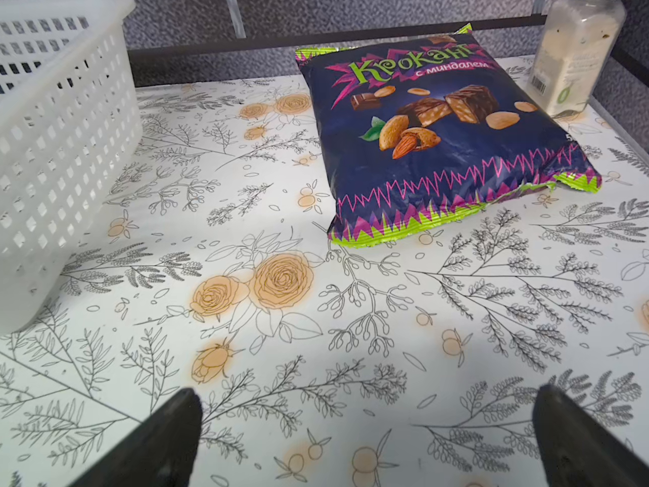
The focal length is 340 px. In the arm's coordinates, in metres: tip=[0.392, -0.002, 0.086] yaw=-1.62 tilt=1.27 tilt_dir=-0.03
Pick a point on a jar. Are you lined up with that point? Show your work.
Jar: at (576, 47)
Going straight down, the gripper lands at: (374, 470)
Error right in the image: about 0.172 m
Error up in the image: about 0.254 m
Image right, in the arm's axes = (cos(yaw), sin(yaw)) = (cos(-1.62), sin(-1.62)) = (-0.049, -0.999)
Image up, in the arm's axes = (-sin(yaw), cos(yaw)) = (0.999, -0.049)
Move = error right * image right + error up * image up = 0.172 * (-0.049, -0.999) + 0.254 * (0.999, -0.049) = (0.245, -0.184) m
Goal = tip + move = (0.392, -0.002) + (0.245, -0.184) = (0.637, -0.186) m
Distance to move = sqrt(0.245^2 + (-0.184)^2) = 0.306 m
Lined up (within 0.02 m)? 0.306 >= 0.02, so no
